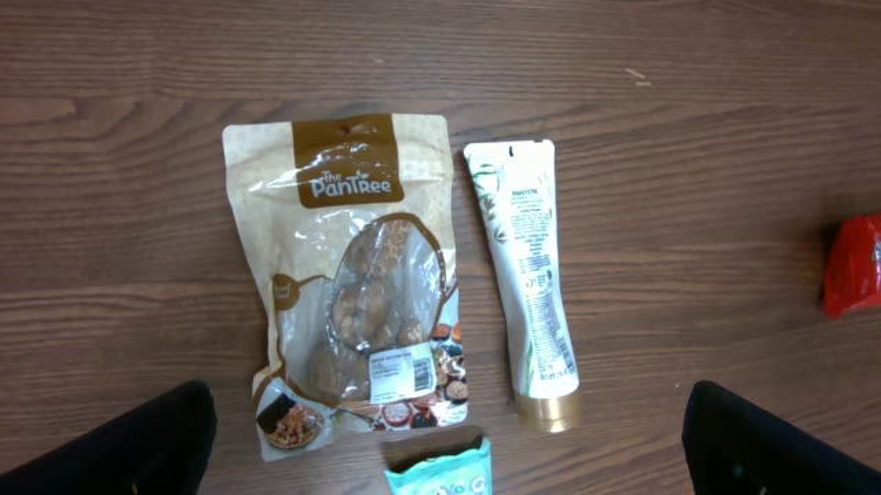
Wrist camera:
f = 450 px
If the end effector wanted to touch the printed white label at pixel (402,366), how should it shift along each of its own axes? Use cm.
2.8 left / 14.1 down / 17.5 forward
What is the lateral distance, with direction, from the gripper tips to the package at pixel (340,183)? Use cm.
6.7 left
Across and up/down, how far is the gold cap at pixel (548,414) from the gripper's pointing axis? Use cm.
7.4 right / 16.8 down
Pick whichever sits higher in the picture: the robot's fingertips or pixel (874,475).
the robot's fingertips
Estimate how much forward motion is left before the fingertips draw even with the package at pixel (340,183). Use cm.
21.4
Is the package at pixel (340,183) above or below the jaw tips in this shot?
above
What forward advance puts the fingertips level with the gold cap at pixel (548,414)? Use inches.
6.2
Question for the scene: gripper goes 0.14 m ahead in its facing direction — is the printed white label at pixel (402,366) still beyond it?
yep
